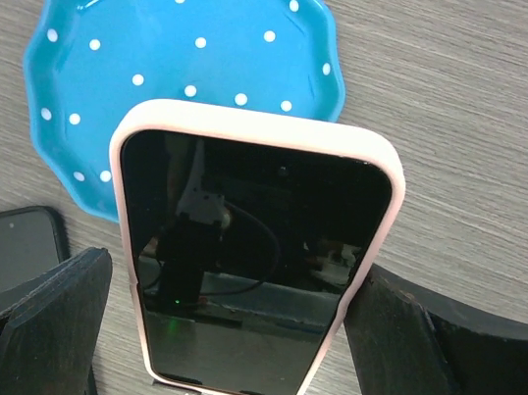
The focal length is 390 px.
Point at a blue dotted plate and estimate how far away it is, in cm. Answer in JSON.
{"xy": [181, 63], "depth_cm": 24.8}
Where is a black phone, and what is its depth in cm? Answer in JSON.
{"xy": [9, 254], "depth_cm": 24.8}
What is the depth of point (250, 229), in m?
0.11
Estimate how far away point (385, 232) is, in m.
0.10
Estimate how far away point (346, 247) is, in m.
0.11
